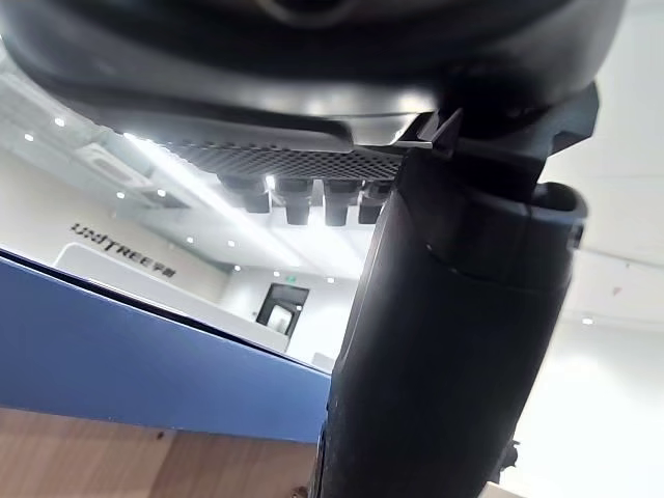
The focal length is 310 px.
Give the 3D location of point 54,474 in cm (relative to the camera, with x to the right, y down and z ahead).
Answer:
(-14.5, 10.4, 15.0)

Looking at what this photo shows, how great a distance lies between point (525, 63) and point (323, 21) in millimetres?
28

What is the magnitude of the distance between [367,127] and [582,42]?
3.2cm

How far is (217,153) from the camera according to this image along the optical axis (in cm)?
7.7

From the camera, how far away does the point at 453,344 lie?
48 mm

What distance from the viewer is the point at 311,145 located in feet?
0.208

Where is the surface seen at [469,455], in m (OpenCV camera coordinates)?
(0.021, 0.032, 0.053)

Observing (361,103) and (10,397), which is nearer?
(361,103)

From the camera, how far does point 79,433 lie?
0.160 meters

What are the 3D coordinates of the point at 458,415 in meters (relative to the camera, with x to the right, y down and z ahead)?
(0.018, 0.025, 0.051)

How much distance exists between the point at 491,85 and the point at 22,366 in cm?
20.5

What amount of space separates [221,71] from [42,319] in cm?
17.1

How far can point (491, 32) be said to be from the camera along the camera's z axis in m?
0.038

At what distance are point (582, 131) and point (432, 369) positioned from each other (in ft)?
0.153

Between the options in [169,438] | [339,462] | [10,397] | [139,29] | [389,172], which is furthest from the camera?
[169,438]

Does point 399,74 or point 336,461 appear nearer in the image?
point 399,74

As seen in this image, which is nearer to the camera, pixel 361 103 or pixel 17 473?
pixel 361 103

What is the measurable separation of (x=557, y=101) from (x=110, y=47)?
2.51 inches

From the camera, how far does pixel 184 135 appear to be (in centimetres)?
5.8

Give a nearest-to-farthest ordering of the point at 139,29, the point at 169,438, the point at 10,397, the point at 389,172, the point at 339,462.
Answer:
the point at 139,29
the point at 339,462
the point at 389,172
the point at 10,397
the point at 169,438

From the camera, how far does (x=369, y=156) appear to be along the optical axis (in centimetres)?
7.8

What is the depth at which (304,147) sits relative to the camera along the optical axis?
65 millimetres

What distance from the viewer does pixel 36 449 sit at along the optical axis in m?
0.146
